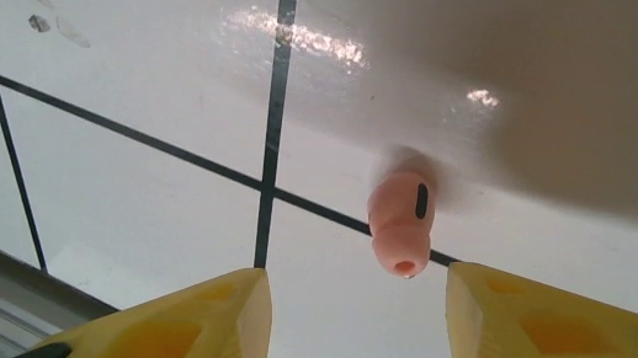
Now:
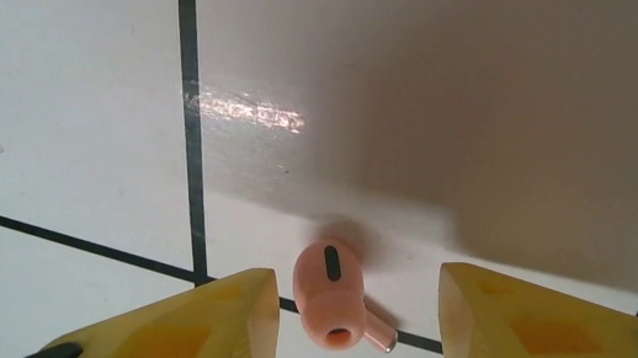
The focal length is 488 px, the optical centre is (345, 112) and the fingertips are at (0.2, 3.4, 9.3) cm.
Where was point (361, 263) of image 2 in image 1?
[435, 194]
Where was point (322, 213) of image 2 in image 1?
[400, 143]
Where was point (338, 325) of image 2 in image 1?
[404, 258]
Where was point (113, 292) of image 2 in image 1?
[180, 190]
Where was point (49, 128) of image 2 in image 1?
[137, 28]
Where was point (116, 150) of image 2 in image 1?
[201, 57]
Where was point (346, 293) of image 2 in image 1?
[415, 229]
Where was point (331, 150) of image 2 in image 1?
[420, 82]
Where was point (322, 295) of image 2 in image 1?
[392, 228]
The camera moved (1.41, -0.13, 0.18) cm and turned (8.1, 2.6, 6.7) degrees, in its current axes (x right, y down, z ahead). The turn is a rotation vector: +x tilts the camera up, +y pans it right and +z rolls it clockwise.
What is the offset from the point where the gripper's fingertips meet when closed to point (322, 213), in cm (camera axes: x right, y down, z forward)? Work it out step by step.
Match in image 1: (400, 143)
Lens distortion: small
Corrected for the turn = (400, 143) rotated by (-8.1, -2.6, -6.7) degrees = (386, 207)
Parallax in x = 386 - 322 = 64 px
Pixels from centre = 386 - 345 = 41 px
Depth = (focal length * move right - pixels from centre * move ahead) / parallax = (488 * 1.41 - 41 * 0.18) / 64 = (688.08 - 7.38) / 64 = 680.7 / 64 = 10.6 cm
Right of the camera = (x - centre x) * depth / focal length = (322 - 345) * 10.6 / 488 = -0.5 cm
Down from the camera = (y - centre y) * depth / focal length = (213 - 112) * 10.6 / 488 = 2.2 cm
From the fingertips = (right, down, depth) - fingertips = (-0.5, 2.2, 10.6) - (0.2, 3.4, 9.3) = (-0.7, -1.2, 1.3) cm
Would the fingertips close on that exact spot? no
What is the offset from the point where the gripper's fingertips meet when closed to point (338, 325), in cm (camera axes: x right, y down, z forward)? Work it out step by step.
Match in image 1: (404, 258)
Lens distortion: small
Corrected for the turn = (404, 258) rotated by (-8.1, -2.6, -6.7) degrees = (406, 329)
Parallax in x = 406 - 338 = 68 px
Pixels from centre = 406 - 345 = 61 px
Depth = (focal length * move right - pixels from centre * move ahead) / parallax = (488 * 1.41 - 61 * 0.18) / 68 = (688.08 - 10.98) / 68 = 677.1 / 68 = 10.0 cm
Right of the camera = (x - centre x) * depth / focal length = (338 - 345) * 10.0 / 488 = -0.1 cm
Down from the camera = (y - centre y) * depth / focal length = (325 - 112) * 10.0 / 488 = 4.4 cm
From the fingertips = (right, down, depth) - fingertips = (-0.1, 4.4, 10.0) - (0.2, 3.4, 9.3) = (-0.3, 1.0, 0.7) cm
Would the fingertips close on that exact spot? maybe
